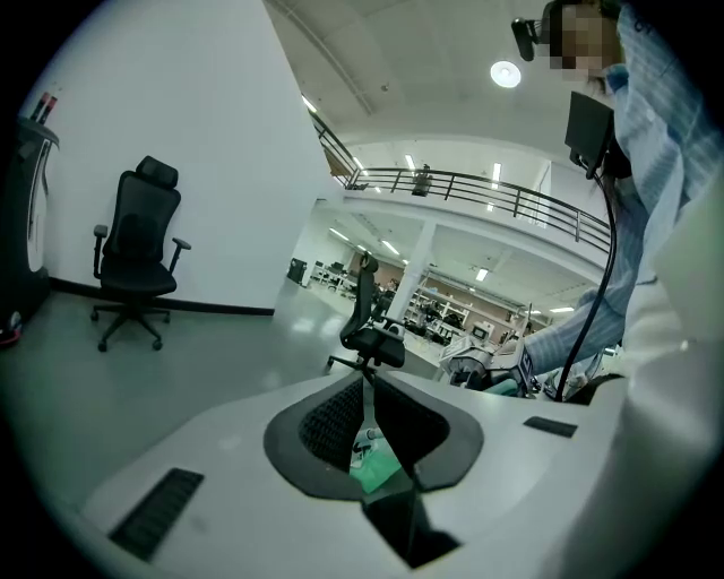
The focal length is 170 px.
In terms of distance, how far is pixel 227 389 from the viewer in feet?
2.690

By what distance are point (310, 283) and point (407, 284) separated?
11.020 ft

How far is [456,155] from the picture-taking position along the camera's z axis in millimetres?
3727

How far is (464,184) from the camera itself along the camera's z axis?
304.8cm

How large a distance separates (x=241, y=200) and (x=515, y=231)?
3.961 m

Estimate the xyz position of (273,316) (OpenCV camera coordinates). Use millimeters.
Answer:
(-1290, 389, 2216)

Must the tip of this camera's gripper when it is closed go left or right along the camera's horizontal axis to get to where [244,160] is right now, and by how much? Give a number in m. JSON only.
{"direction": "left", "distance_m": 1.155}

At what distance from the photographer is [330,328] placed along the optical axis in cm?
278.1

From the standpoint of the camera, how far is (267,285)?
202.1cm

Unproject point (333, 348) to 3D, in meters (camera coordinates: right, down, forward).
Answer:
(-0.412, 0.782, 2.114)

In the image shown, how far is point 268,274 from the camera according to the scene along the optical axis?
1982 mm

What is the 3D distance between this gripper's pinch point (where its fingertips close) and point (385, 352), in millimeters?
1335

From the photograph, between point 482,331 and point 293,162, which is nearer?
point 293,162

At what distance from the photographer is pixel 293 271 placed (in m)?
5.004

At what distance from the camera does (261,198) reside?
1.534 m

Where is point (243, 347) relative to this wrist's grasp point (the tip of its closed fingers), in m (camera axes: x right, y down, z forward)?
(-1.094, 0.479, 1.188)

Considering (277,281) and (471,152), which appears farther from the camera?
(471,152)

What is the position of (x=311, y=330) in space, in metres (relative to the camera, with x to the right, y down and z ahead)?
(-0.768, 0.611, 2.358)

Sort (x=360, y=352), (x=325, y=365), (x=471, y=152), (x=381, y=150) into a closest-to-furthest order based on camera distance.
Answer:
(x=360, y=352) → (x=325, y=365) → (x=471, y=152) → (x=381, y=150)

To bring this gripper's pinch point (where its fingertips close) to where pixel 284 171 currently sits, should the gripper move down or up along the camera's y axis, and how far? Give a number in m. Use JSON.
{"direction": "up", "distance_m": 1.365}

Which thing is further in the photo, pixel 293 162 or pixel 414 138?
pixel 414 138

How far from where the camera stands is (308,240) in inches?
193.45

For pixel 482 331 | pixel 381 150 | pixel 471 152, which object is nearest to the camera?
pixel 482 331

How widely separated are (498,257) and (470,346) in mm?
4027

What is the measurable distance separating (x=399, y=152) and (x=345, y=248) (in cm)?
351.5

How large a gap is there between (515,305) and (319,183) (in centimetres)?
407.4

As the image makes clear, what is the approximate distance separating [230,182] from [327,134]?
3.543m
